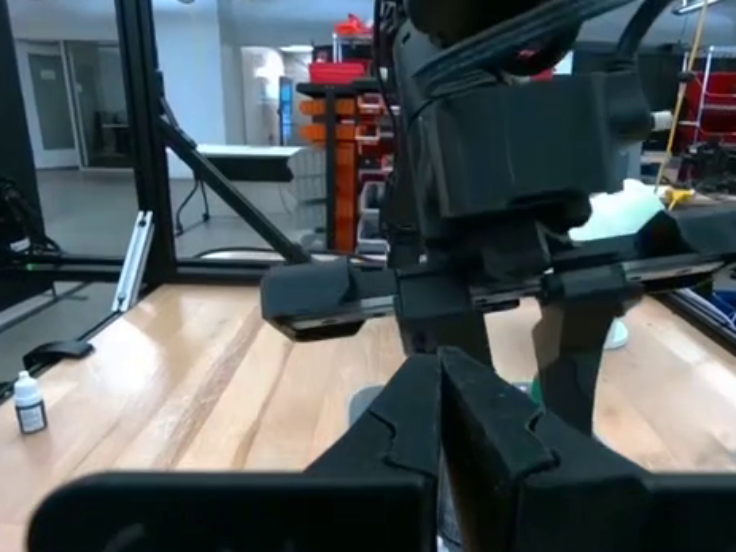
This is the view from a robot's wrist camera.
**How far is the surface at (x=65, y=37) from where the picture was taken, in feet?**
14.1

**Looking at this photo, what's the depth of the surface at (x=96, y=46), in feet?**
14.2

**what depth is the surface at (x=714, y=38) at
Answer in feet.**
14.0

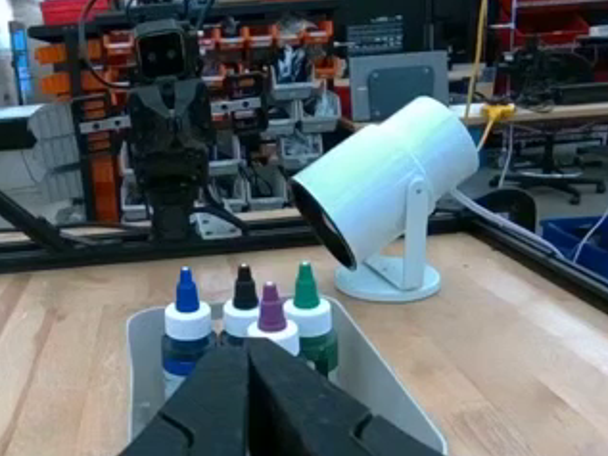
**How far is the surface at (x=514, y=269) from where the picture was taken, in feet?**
2.3

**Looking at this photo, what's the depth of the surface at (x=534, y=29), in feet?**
12.7

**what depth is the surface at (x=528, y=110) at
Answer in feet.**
8.4

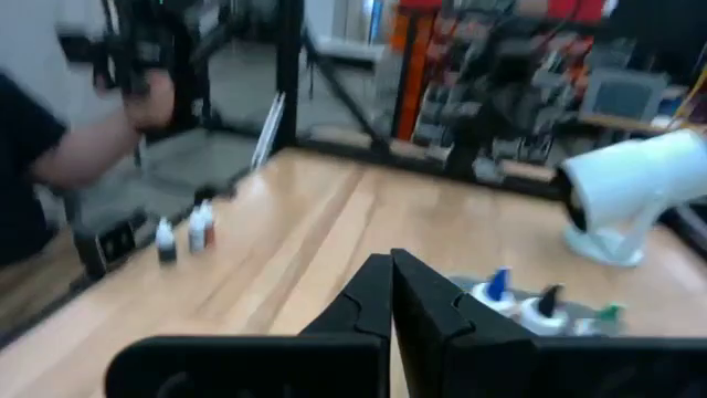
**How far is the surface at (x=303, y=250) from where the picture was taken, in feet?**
1.5

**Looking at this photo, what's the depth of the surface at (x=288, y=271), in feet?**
1.3

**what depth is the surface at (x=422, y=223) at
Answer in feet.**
1.8

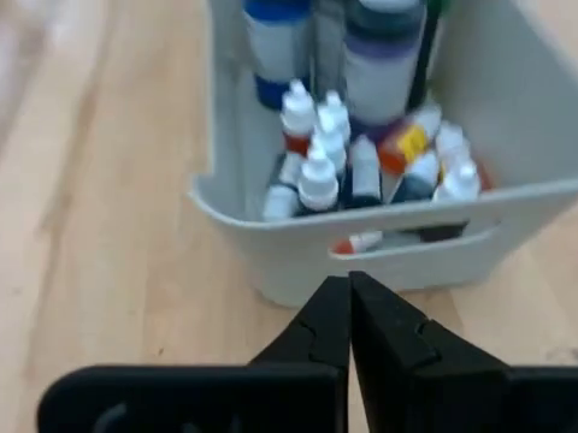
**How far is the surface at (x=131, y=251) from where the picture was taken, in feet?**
0.7

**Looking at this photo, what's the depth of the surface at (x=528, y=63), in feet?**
0.5

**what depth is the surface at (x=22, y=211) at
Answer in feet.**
0.7

